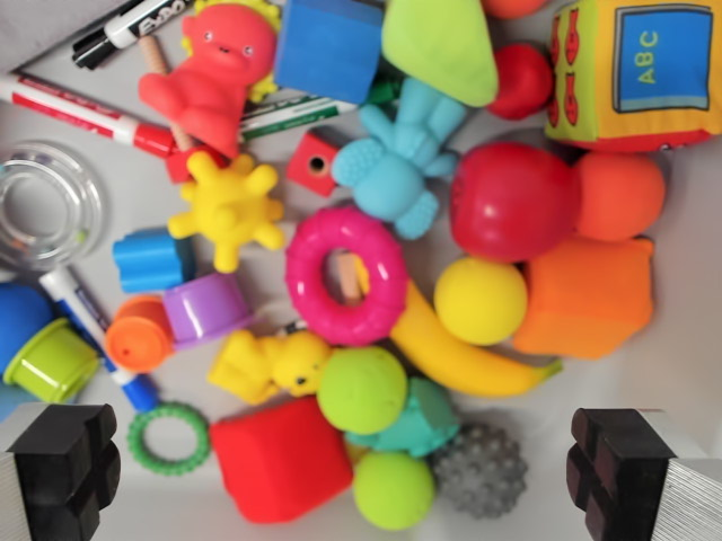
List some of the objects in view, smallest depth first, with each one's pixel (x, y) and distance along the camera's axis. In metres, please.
blue rubber toy: [332, 49]; 0.309 m
red lion toy: [234, 45]; 0.332 m
red ball: [511, 202]; 0.337 m
red ball: [525, 73]; 0.338 m
whiteboard marker: [141, 19]; 0.349 m
whiteboard marker: [28, 91]; 0.355 m
blue rubber toy: [386, 171]; 0.356 m
red cube block: [310, 165]; 0.369 m
purple cup: [208, 308]; 0.373 m
magenta ring toy: [369, 322]; 0.374 m
blue rubber toy: [147, 260]; 0.374 m
orange block: [587, 298]; 0.380 m
blue rubber toy: [428, 422]; 0.392 m
whiteboard marker: [59, 284]; 0.392 m
red cube block: [281, 463]; 0.402 m
yellow banana toy: [456, 364]; 0.403 m
gray spiky ball: [482, 470]; 0.404 m
green beaded ring: [194, 418]; 0.441 m

